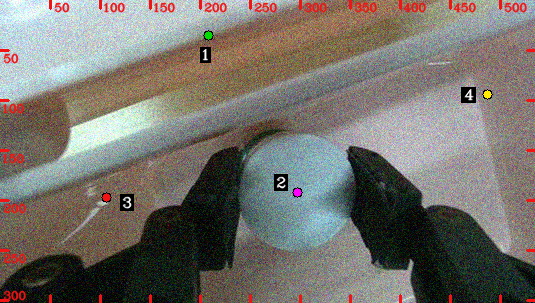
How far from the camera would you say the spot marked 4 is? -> 16.2 centimetres
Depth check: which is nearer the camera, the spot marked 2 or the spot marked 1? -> the spot marked 2
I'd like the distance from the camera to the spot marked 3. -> 15.4 centimetres
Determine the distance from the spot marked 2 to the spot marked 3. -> 11.9 centimetres
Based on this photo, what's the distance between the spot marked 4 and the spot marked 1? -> 16.6 centimetres
